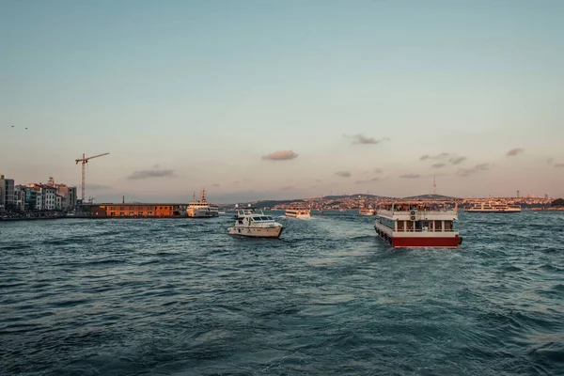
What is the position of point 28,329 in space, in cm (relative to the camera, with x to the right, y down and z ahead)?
(-1075, 600, 1661)

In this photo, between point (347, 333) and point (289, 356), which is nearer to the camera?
point (289, 356)

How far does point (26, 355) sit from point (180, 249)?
1482 inches

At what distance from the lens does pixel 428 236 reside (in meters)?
43.8

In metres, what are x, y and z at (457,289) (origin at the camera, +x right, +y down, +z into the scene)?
(10.87, 6.26, 24.27)

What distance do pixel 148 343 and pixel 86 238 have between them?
59789 mm

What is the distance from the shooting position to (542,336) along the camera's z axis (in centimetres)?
1562

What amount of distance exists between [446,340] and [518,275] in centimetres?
1968

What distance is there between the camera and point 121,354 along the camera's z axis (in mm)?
13461

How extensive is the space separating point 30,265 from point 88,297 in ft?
59.1

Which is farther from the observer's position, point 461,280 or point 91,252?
point 91,252

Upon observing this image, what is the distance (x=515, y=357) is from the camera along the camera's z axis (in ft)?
44.5

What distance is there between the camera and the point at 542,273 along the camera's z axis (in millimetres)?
31984

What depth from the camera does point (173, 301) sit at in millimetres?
21547

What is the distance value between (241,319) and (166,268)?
61.7 ft

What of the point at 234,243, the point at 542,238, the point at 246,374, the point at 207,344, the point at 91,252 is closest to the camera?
the point at 246,374

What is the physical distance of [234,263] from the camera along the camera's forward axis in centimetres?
3691

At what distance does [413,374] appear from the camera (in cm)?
1190

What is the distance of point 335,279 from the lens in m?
27.6

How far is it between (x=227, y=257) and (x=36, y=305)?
22.2 m

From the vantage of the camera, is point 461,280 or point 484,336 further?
point 461,280

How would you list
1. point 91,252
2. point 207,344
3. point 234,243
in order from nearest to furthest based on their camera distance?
point 207,344
point 91,252
point 234,243

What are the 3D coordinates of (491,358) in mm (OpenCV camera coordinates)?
(7168, 5847, 13414)
